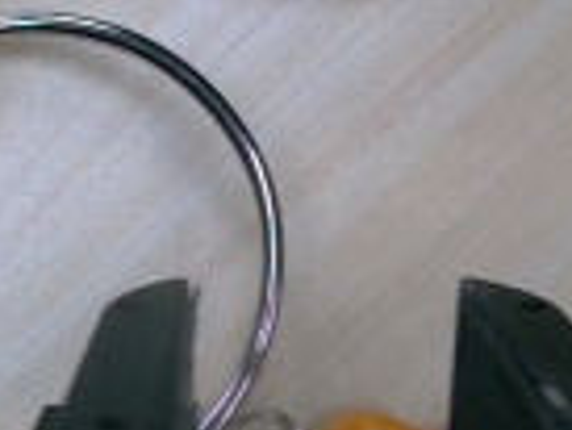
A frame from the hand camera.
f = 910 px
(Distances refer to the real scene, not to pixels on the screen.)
Any idea how far point (144, 89) is from point (331, 344)?
About 56 mm
Please tell me whether point (18, 2) or point (536, 323) is farther from the camera.
Point (18, 2)
Looking at this photo, what's the depth of point (219, 18)?
About 165 mm
distance camera point (361, 402)
About 161 mm
